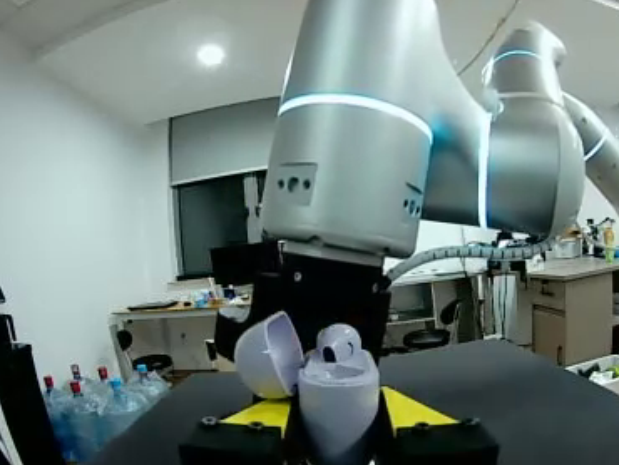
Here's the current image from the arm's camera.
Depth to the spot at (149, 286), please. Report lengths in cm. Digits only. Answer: 308.0
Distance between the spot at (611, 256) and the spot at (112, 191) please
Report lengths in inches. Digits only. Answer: 147.0
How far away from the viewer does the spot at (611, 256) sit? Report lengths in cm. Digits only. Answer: 158.1
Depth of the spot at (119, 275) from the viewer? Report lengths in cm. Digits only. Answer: 263.8
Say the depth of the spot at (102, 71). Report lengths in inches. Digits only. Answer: 80.6
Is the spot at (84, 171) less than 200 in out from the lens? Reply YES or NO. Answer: YES
